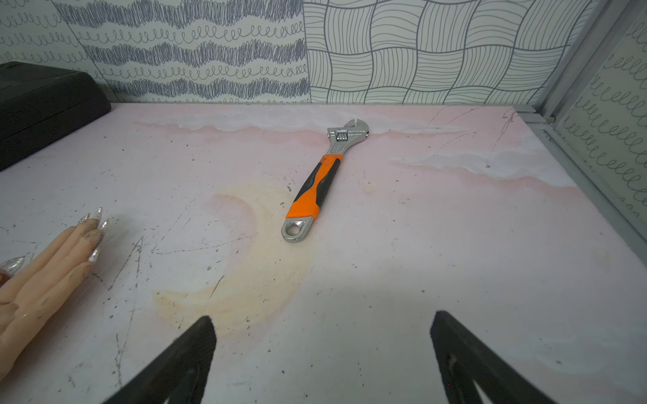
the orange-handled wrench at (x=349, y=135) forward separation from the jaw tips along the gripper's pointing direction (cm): 24.2
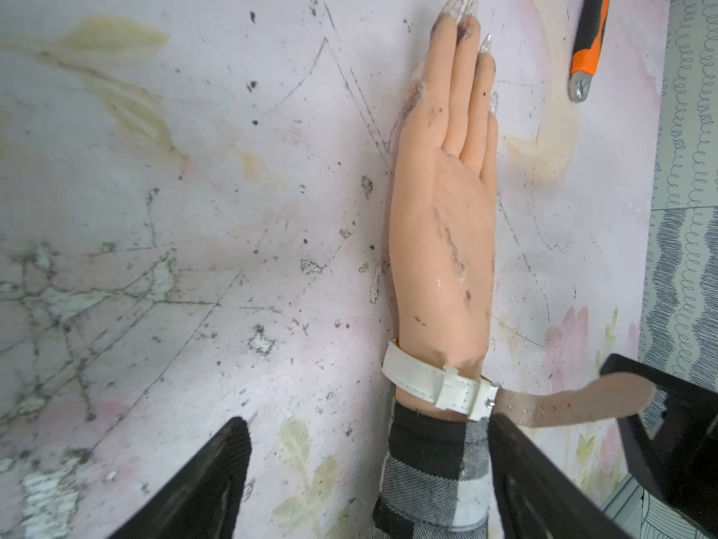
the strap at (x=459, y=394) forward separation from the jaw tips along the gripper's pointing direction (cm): 3.8
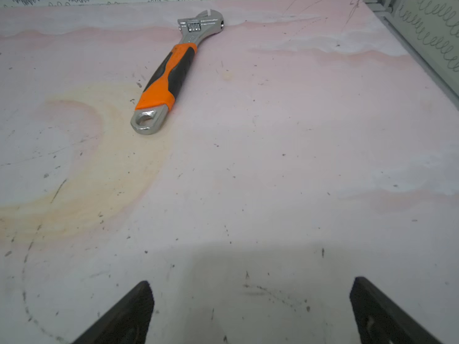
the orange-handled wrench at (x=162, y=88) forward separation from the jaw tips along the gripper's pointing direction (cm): 13.4
